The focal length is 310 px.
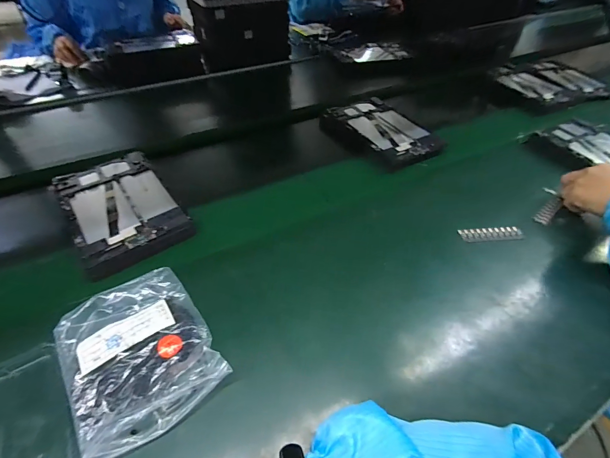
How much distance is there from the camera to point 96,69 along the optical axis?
0.866 meters

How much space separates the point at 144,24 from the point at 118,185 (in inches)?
38.42

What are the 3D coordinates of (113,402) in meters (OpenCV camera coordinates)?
(-0.194, 0.176, 0.310)

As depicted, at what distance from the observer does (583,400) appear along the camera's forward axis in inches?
12.64

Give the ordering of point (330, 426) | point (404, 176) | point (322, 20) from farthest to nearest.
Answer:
1. point (322, 20)
2. point (404, 176)
3. point (330, 426)

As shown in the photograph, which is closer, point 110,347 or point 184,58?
point 110,347

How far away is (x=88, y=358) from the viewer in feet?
1.076

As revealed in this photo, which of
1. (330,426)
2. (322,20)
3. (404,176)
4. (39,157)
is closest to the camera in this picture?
(330,426)

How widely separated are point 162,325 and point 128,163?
35.6 centimetres

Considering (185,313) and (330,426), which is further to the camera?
(185,313)

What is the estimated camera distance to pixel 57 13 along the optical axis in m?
1.035

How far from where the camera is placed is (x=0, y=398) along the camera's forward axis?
1.039ft

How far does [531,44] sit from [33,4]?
97.15 inches

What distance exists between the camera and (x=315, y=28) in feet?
3.981

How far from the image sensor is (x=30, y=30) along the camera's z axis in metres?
1.116

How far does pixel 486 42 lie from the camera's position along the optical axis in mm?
1037

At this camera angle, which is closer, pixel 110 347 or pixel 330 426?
pixel 330 426

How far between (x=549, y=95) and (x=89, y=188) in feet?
3.483

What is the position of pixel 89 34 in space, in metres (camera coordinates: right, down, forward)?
(-0.777, -0.702, 1.106)

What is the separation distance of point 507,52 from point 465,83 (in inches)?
5.66

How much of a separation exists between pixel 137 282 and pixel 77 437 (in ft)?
0.524

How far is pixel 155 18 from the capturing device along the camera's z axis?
1.200 meters

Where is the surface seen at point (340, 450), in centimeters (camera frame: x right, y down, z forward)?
(2.9, 18.3, 25.3)
